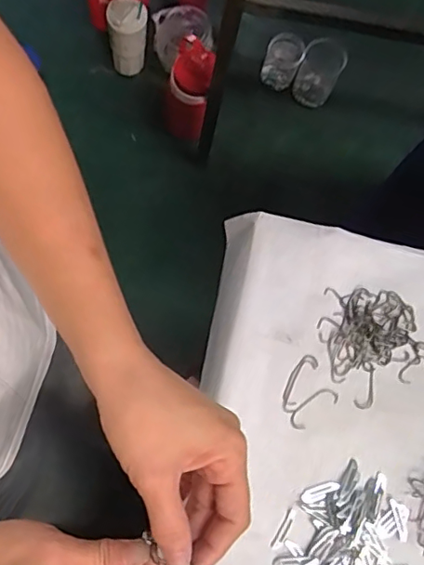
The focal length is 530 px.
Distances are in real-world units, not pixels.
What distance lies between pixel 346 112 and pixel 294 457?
4.114ft

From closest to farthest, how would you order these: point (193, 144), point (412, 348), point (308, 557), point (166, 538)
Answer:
point (166, 538) < point (308, 557) < point (412, 348) < point (193, 144)

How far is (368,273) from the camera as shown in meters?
0.510

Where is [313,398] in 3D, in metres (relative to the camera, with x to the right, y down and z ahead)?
(0.088, 0.102, 0.467)

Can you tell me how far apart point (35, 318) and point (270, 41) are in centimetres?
127.3

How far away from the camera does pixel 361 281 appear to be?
1.661ft

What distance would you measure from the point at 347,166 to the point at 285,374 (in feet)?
3.812

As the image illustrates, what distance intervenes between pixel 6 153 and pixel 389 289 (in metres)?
0.358

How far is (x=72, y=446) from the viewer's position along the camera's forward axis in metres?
0.662

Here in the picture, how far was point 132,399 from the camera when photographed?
258 millimetres

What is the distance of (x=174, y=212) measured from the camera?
151.4cm

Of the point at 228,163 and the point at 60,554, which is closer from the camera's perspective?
the point at 60,554

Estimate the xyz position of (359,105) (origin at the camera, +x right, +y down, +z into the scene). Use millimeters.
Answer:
(395, -474, 1573)

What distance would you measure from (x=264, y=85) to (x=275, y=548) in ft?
4.312

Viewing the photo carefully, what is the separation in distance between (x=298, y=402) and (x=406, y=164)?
0.578 meters

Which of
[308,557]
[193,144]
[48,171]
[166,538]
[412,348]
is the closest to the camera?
[166,538]

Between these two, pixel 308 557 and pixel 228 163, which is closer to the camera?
pixel 308 557

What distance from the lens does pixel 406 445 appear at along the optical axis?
46.7 centimetres

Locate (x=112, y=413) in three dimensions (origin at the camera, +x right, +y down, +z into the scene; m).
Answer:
(-0.051, 0.066, 0.260)

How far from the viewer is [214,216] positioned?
58.64 inches

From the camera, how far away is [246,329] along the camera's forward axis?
0.475 metres

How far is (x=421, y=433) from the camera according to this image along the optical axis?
0.471 m

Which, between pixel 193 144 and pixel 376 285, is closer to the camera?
pixel 376 285
